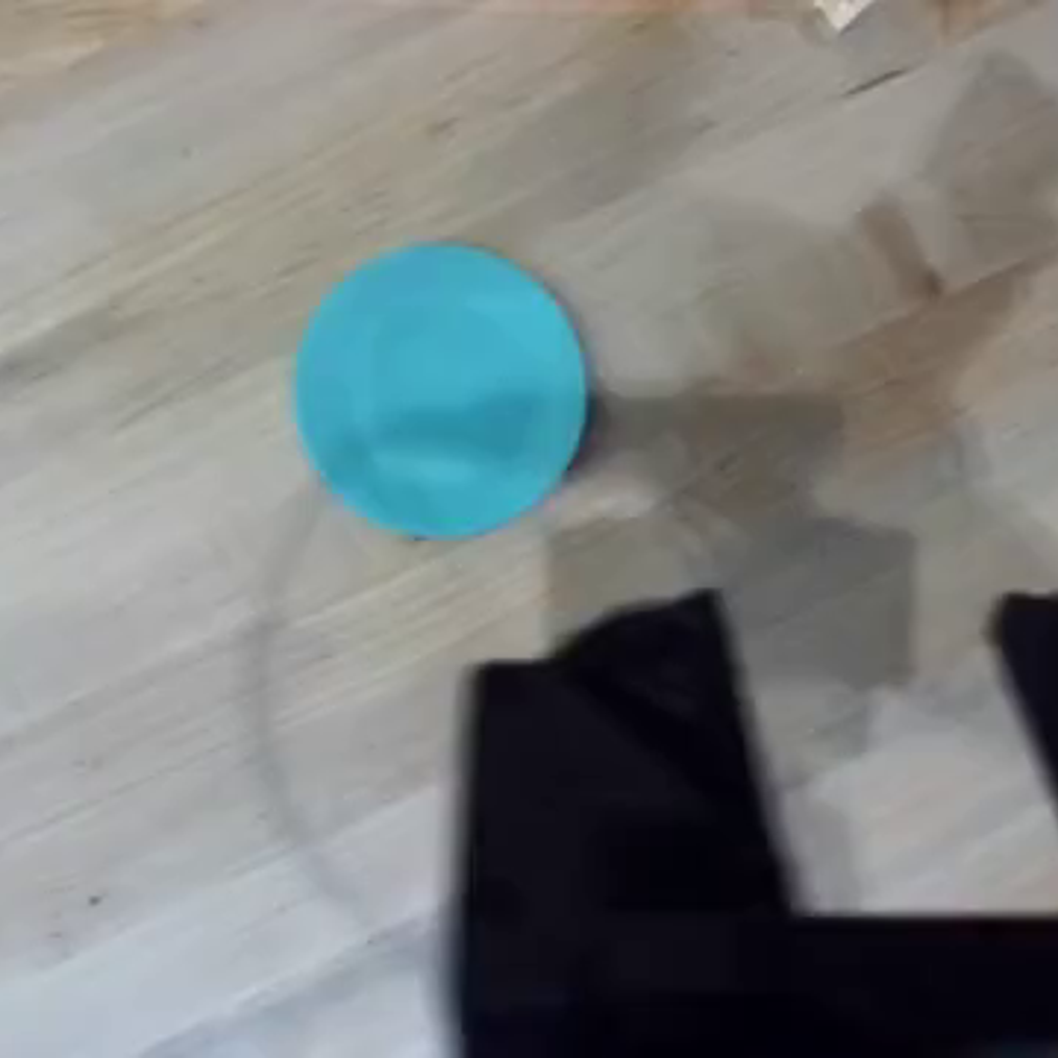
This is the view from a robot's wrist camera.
The true width of the teal round plastic plate at (439,371) is 114 millimeters.
Along the camera's viewing axis, the teal round plastic plate at (439,371) is 423 millimeters out.
